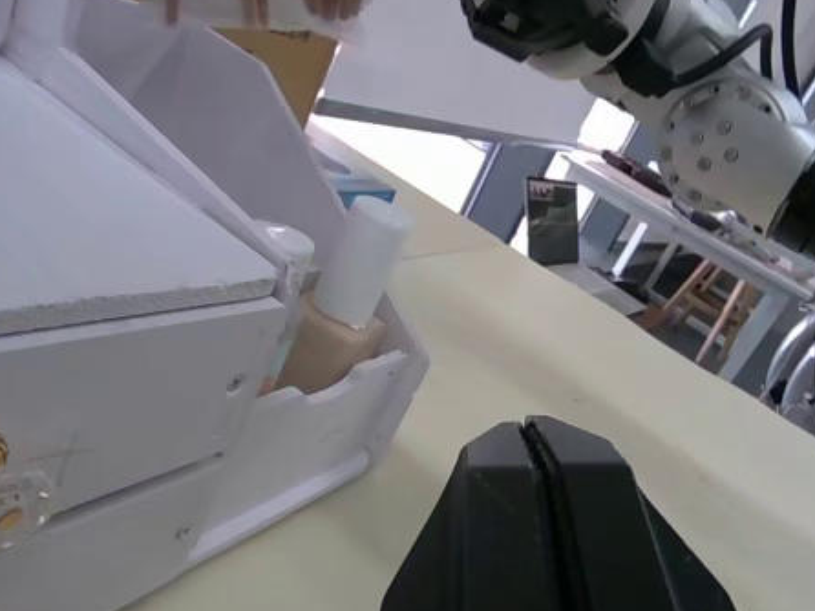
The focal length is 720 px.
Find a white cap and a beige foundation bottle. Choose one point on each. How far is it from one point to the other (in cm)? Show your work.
White cap: pixel (360, 264), depth: about 26.8 cm
Beige foundation bottle: pixel (340, 332), depth: about 27.5 cm
Offset in the image plane: about 2.6 cm
Depth offset = 27.5 - 26.8 = 0.7 cm
Total distance = sqrt(offset in the image plane^2 + depth offset^2) = sqrt(2.6^2 + 0.7^2) = 2.7 cm
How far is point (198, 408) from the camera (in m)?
0.18
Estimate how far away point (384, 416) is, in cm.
31.9
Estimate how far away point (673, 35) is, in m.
0.30
